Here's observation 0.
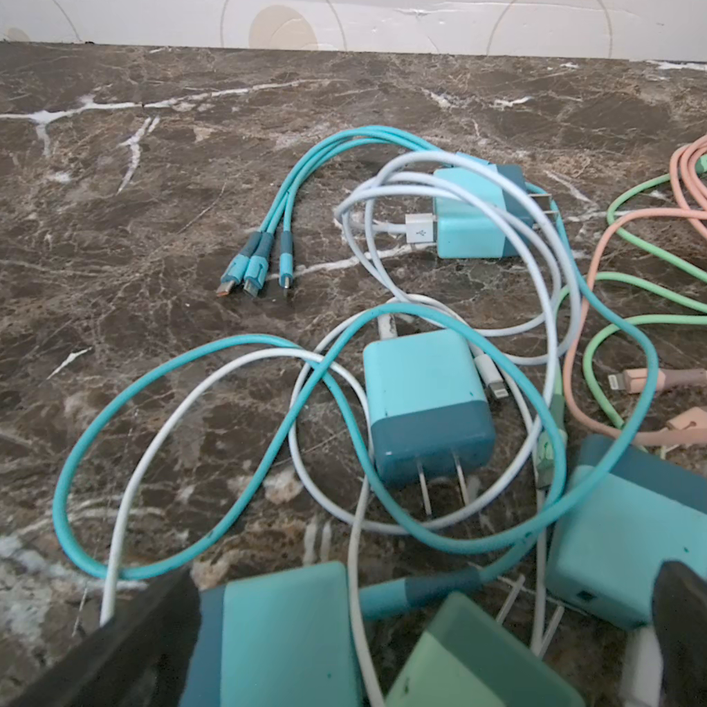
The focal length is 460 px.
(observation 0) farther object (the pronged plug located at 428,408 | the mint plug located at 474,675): The pronged plug.
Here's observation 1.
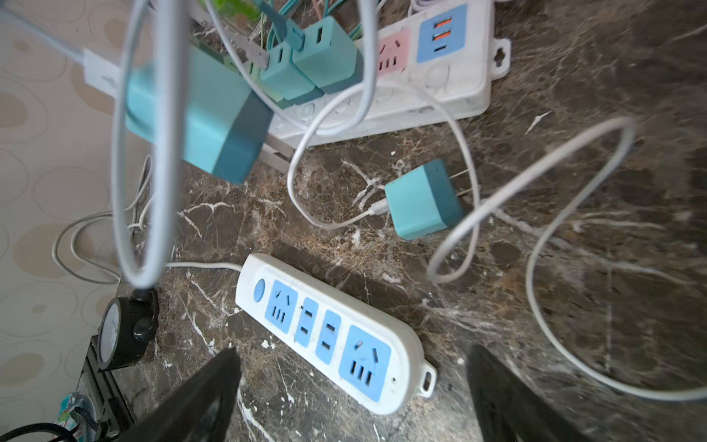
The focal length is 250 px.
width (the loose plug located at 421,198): 0.042 metres.
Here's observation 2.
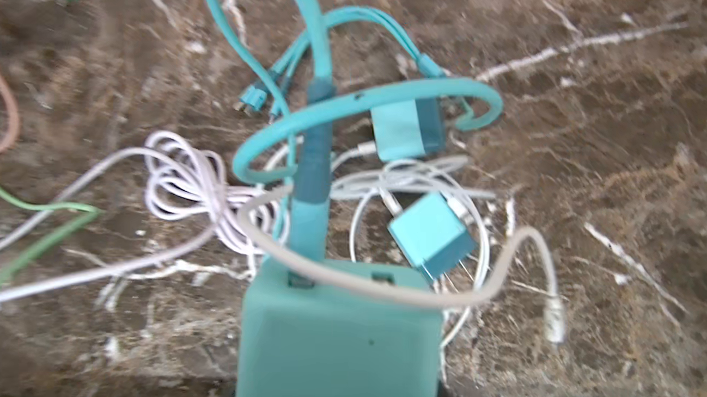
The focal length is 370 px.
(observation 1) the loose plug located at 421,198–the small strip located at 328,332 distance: 0.114 metres.
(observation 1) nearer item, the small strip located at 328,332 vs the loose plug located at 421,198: The loose plug.
